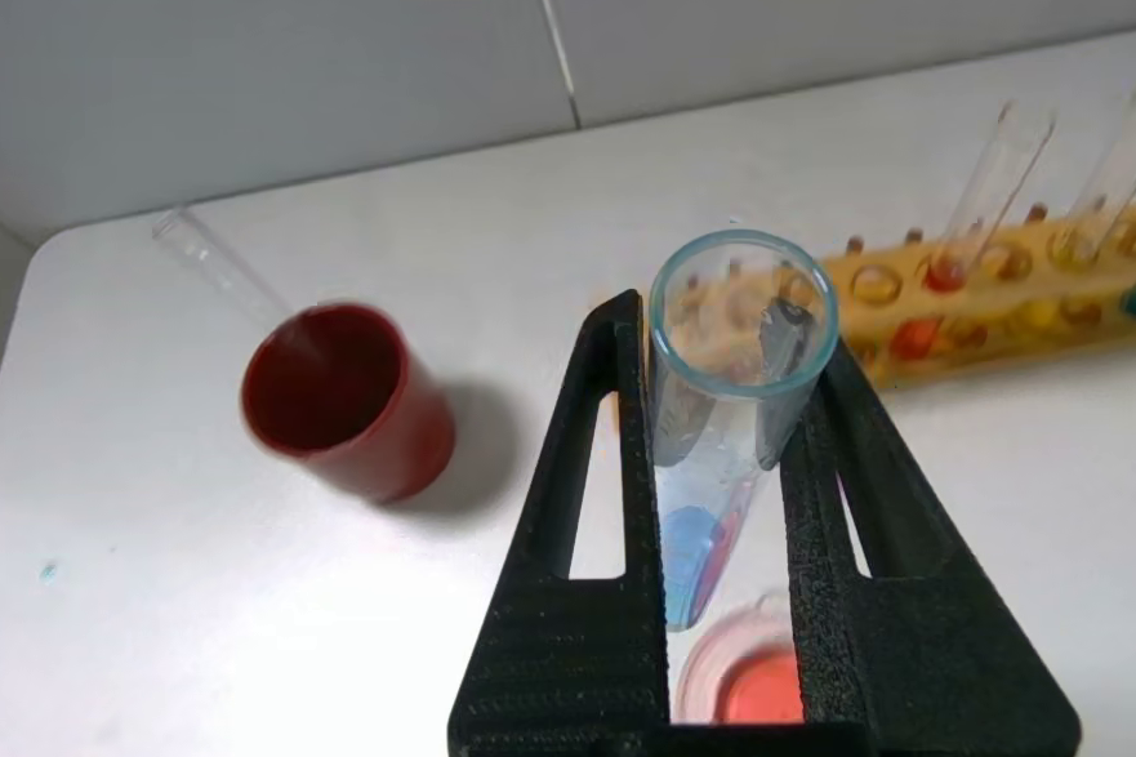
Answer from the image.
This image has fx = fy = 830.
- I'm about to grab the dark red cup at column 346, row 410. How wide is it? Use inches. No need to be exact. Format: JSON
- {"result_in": 3}
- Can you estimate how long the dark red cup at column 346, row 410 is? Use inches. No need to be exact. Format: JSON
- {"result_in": 4}
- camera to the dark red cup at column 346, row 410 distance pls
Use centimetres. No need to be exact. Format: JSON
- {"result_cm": 46}
